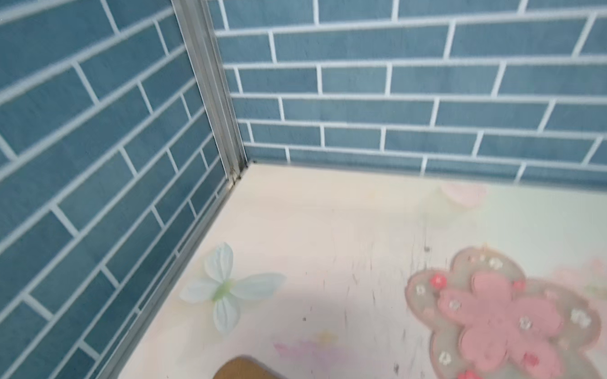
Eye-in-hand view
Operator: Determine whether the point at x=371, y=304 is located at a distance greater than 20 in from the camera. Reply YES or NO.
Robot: NO.
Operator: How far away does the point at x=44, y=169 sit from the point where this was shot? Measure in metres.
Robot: 0.267 m.
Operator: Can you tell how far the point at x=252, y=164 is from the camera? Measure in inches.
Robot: 20.0 in.
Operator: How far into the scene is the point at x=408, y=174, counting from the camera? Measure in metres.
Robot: 0.455 m.
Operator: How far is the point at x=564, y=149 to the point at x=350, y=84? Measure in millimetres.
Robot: 275 mm.
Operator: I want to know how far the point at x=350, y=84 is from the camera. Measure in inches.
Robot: 16.7 in.
